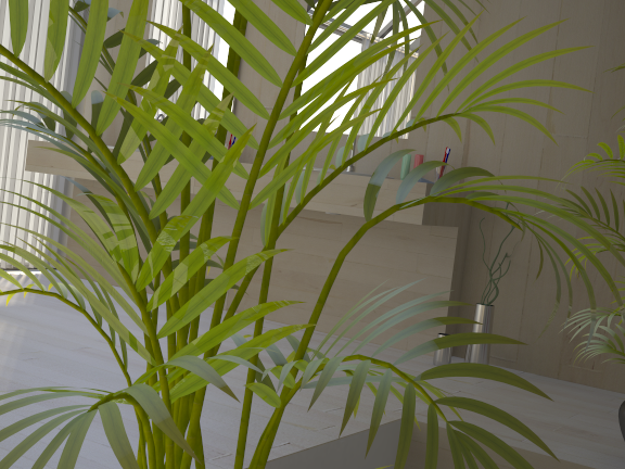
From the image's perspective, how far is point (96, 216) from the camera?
0.75 meters

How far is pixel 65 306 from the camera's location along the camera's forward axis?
4.48 meters

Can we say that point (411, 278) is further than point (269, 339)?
Yes

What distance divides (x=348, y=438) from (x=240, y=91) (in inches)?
84.1

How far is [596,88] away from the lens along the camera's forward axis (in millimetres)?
4236

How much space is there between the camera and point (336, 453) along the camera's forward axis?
2.79 metres

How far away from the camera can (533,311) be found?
4359 millimetres

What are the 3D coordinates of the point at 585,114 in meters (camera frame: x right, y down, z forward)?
(1.17, -0.52, 4.26)

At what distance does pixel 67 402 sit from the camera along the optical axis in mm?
2770

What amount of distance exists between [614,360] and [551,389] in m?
0.34

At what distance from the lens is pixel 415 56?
4.66 m

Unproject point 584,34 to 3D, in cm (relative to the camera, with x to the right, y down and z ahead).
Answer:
(117, -87, 426)

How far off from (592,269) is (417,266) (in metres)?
0.76

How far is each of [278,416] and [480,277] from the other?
357 cm

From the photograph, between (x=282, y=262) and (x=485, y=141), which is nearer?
(x=485, y=141)

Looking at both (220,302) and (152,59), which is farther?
(152,59)

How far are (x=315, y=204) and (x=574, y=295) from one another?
3.86 ft

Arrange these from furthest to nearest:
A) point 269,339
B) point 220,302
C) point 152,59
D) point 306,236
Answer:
point 152,59, point 306,236, point 220,302, point 269,339

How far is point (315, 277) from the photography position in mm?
4765

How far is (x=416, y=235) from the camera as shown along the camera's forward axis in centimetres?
450

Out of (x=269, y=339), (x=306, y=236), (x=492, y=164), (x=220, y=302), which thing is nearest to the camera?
(x=269, y=339)

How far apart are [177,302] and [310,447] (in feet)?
5.89

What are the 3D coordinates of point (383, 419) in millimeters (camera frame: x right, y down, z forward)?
(222, 586, 3107)
